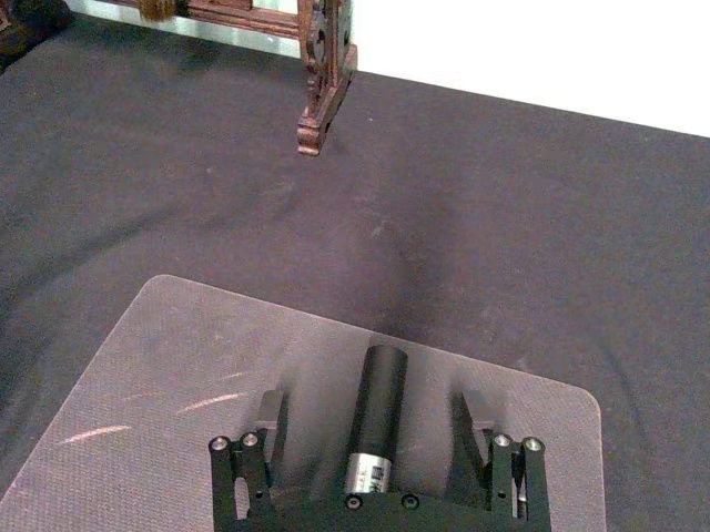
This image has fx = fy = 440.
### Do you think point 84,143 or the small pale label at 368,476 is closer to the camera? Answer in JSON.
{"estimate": "small pale label at 368,476"}

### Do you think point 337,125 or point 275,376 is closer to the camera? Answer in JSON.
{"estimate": "point 275,376"}

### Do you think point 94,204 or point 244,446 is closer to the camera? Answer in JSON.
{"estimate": "point 244,446"}

